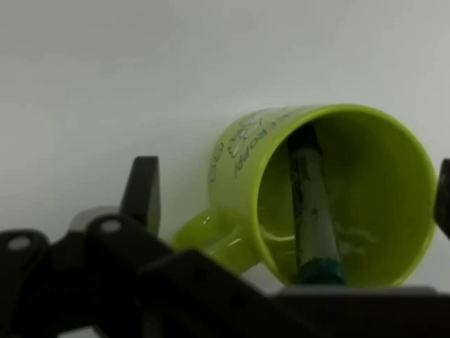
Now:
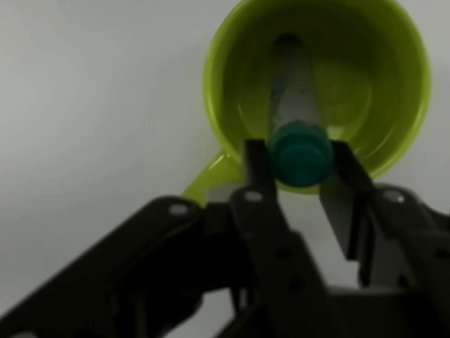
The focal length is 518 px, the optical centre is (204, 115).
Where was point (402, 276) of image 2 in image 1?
on the gripper
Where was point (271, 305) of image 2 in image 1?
on the gripper
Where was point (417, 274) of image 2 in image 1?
on the gripper
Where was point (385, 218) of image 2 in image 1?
on the gripper
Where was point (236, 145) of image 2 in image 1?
moved
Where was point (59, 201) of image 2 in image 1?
out of view
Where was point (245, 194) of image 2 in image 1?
on the gripper
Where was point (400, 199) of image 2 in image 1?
on the gripper
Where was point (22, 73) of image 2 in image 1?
out of view
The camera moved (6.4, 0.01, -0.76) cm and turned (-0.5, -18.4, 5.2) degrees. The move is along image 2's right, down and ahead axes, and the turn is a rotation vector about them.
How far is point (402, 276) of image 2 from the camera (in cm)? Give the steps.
Same point in image 1: it moves with the camera, so can't triangulate
Depth ≈ 10.0 cm
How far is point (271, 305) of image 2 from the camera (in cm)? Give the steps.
Same point in image 1: it moves with the camera, so can't triangulate
Depth ≈ 8.4 cm
